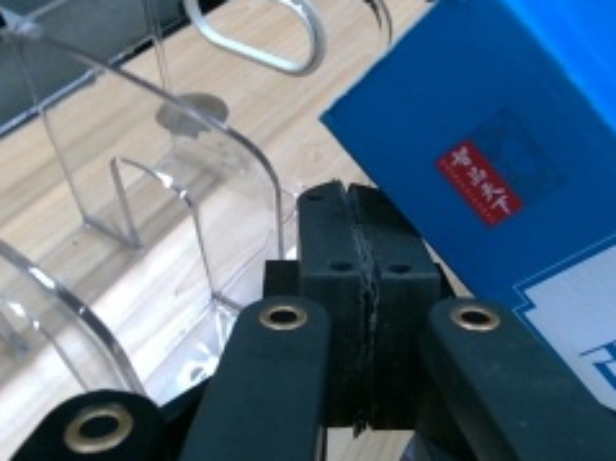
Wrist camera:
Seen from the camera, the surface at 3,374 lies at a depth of 0.26 m.
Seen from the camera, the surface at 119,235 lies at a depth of 0.32 m.
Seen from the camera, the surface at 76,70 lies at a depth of 0.25 m.
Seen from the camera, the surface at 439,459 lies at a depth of 0.08 m.
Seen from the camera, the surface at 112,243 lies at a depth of 0.32 m.
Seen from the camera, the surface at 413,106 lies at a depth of 0.09 m.
